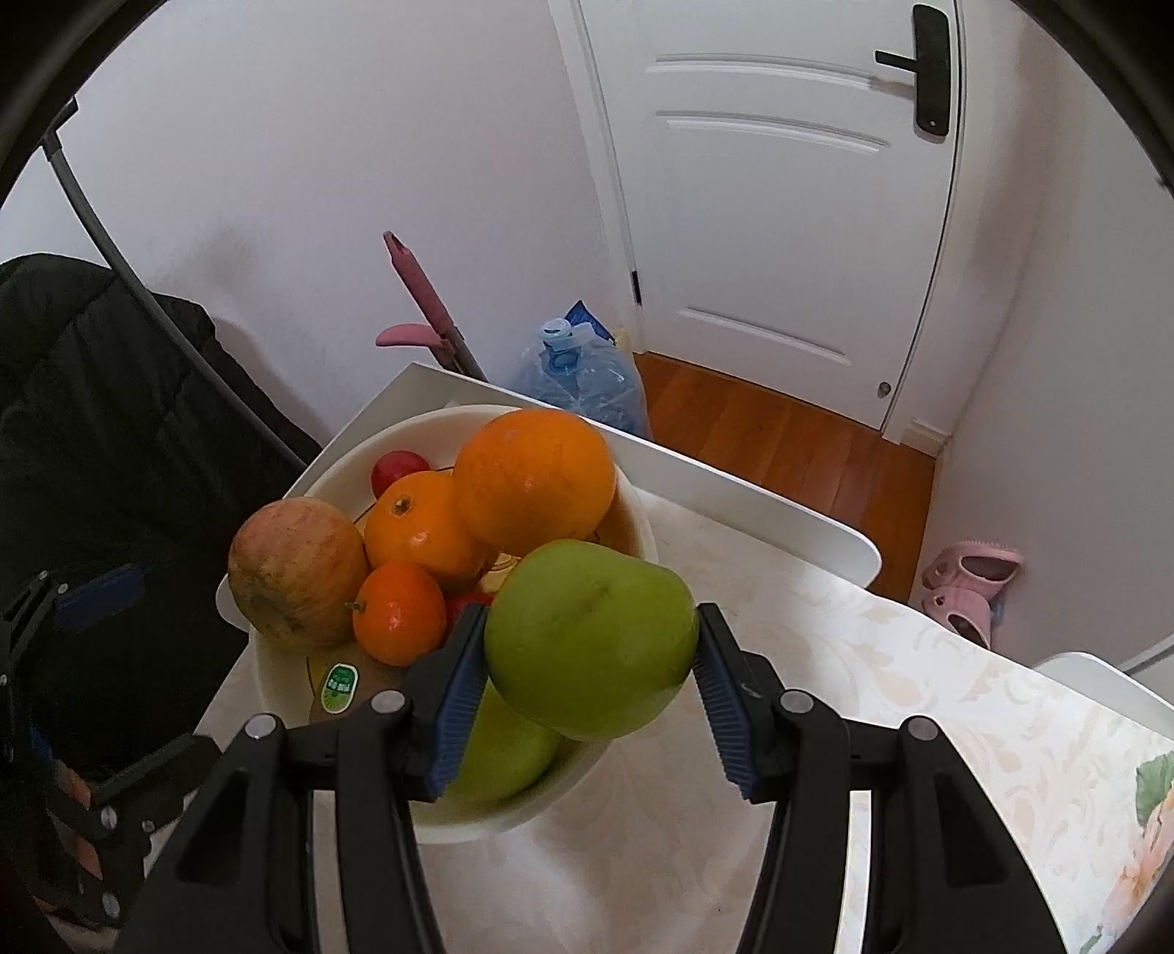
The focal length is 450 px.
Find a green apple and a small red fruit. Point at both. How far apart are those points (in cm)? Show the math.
Green apple: at (588, 630), depth ≈ 8.9 cm
Small red fruit: at (393, 465), depth ≈ 20.9 cm
Offset across the image ≈ 10.7 cm
Depth offset = 20.9 − 8.9 = 12.0 cm
Distance = √(offset across the image² + depth offset²) = √(10.7² + 12.0²) = 16.1 cm
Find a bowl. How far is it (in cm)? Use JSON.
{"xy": [442, 432], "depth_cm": 22.1}
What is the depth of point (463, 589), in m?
0.175
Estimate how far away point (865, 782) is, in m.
0.061
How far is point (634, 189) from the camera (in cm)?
88.0
